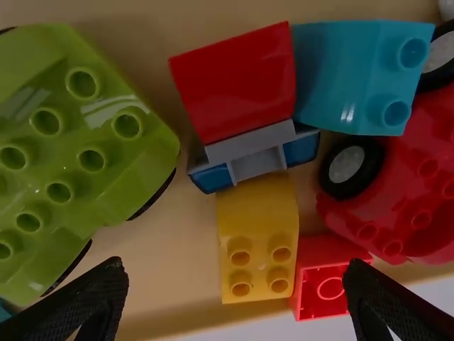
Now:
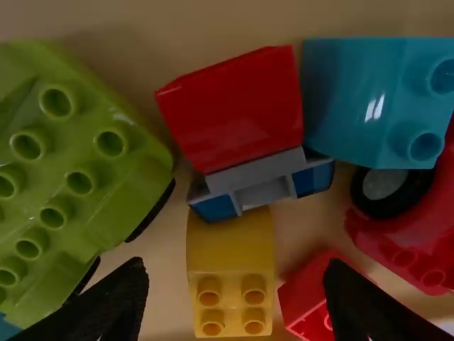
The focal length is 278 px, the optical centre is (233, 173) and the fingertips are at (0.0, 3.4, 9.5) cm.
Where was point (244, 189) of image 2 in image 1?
[240, 159]
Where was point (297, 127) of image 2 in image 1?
[290, 99]
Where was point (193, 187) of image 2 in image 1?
[191, 160]
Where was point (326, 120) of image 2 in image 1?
[313, 94]
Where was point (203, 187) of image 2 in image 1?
[201, 159]
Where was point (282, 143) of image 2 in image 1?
[276, 115]
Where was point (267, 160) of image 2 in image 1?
[262, 131]
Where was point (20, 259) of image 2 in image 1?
[18, 233]
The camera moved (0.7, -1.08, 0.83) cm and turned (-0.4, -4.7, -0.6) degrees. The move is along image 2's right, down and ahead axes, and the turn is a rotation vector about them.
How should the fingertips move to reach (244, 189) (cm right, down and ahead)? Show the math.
Match in image 1: (240, 159)
Lens distortion: small
With the camera's turn undone = (240, 159) rotated by (0.4, 4.7, 0.6) degrees = (263, 157)
Parallax in y = 157 − 189 = -32 px
Pixels from centre = 157 − 173 = -16 px
Depth = (focal length × move down − pixels from centre × move ahead) ÷ parallax = (278 × (-1.08) − (-16) × 0.83) ÷ (-32) = (-300.24 − (-13.28)) ÷ (-32) = -286.96 ÷ (-32) = 9.0 cm
Right of the camera = (x − centre x) × depth ÷ focal length = (244 − 233) × 9.0 ÷ 278 = 0.4 cm
Down from the camera = (y − centre y) × depth ÷ focal length = (189 − 173) × 9.0 ÷ 278 = 0.5 cm
Offset = (right, down, depth) − fingertips = (0.4, 0.5, 9.0) − (0.0, 3.4, 9.5) = (0.4, -2.9, -0.5) cm
Is that point where the fingertips would close? no
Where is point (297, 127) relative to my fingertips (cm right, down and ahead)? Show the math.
Match in image 1: (290, 99)
Lens distortion: small
With the camera's turn undone = (290, 99) rotated by (0.4, 4.7, 0.6) degrees = (315, 96)
Parallax in y = 96 − 127 = -31 px
Pixels from centre = 96 − 173 = -77 px
Depth = (focal length × move down − pixels from centre × move ahead) ÷ parallax = (278 × (-1.08) − (-77) × 0.83) ÷ (-31) = (-300.24 − (-63.91)) ÷ (-31) = -236.33 ÷ (-31) = 7.6 cm
Right of the camera = (x − centre x) × depth ÷ focal length = (297 − 233) × 7.6 ÷ 278 = 1.7 cm
Down from the camera = (y − centre y) × depth ÷ focal length = (127 − 173) × 7.6 ÷ 278 = -1.3 cm
Offset = (right, down, depth) − fingertips = (1.7, -1.3, 7.6) − (0.0, 3.4, 9.5) = (1.7, -4.7, -1.9) cm
Is that point where the fingertips would close? no
